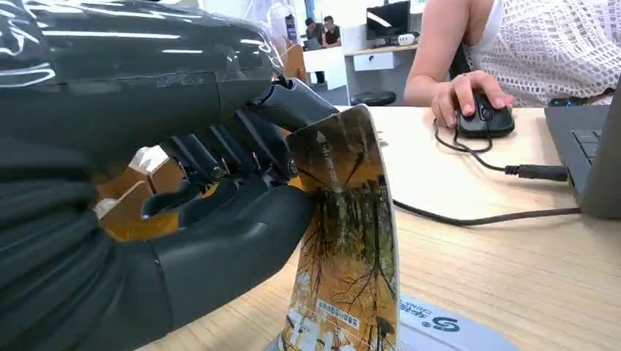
Which is closer to where the photo was taken from, the spot at pixel (501,223) or the spot at pixel (494,98)? Answer in a sentence.
Answer:
The nearer one is the spot at pixel (501,223).
What distance separates the spot at pixel (463,115) from the camera? Tell me briefly.
Answer:
Looks like 13.9 in.
Which object has the greater depth, the spot at pixel (489,104) or the spot at pixel (277,28)? Answer in a sentence.
Answer:
The spot at pixel (277,28) is the more distant one.
Could you estimate how far the spot at pixel (270,19) is from the camera? Tell me briefly.
Answer:
Around 20.6 in.
how far between the spot at pixel (270,19) and the spot at pixel (501,223)
Answer in a sentence.
Answer:
The distance is about 18.8 in.
